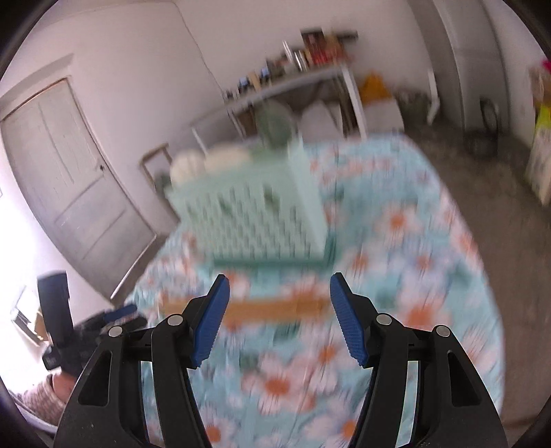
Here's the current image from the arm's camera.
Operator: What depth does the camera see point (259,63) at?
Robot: 176.3 centimetres
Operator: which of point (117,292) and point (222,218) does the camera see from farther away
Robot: point (117,292)
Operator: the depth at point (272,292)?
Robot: 22.3 centimetres
